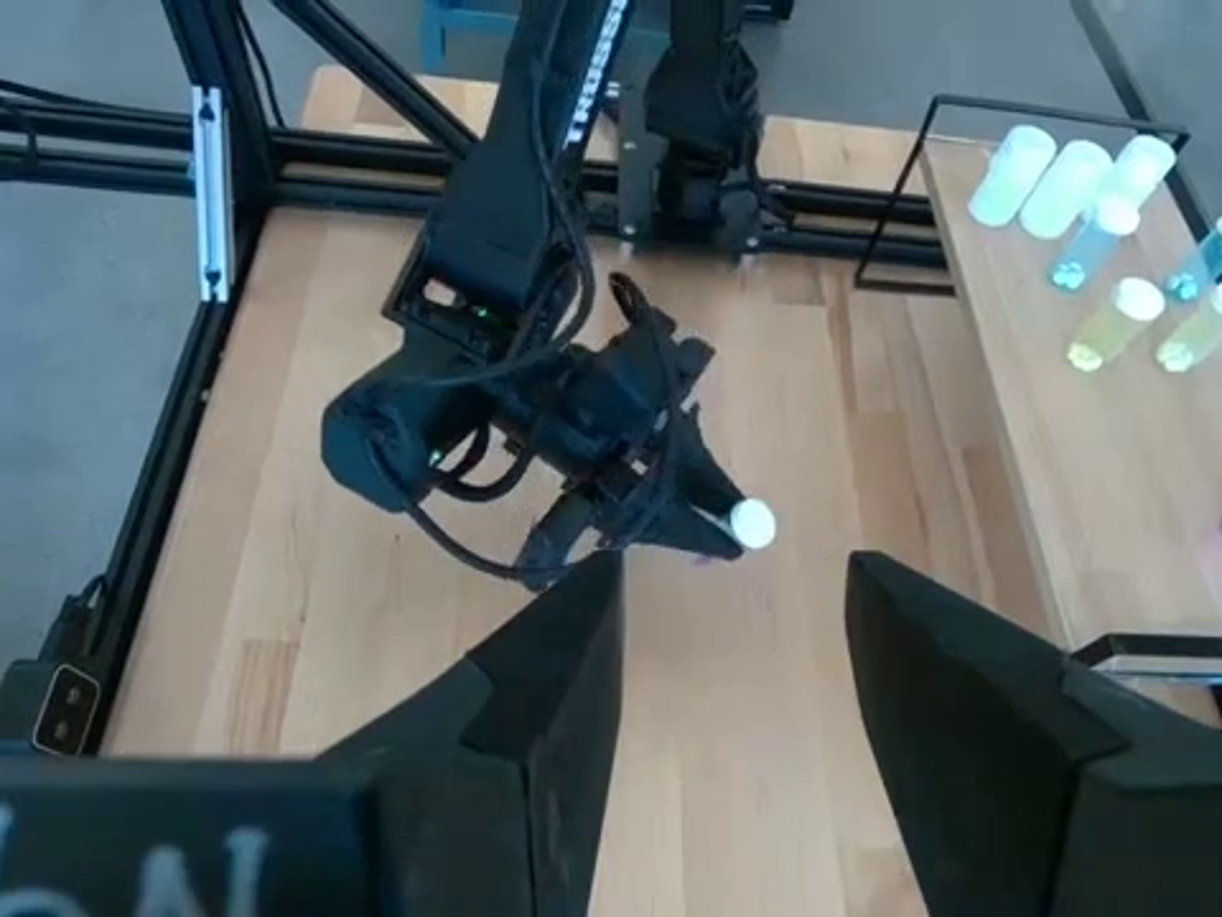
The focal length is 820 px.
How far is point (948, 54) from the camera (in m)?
2.529
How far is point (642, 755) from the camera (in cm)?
49.6
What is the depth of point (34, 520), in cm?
134.5
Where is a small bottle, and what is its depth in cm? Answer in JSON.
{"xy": [1116, 322], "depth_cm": 47.8}
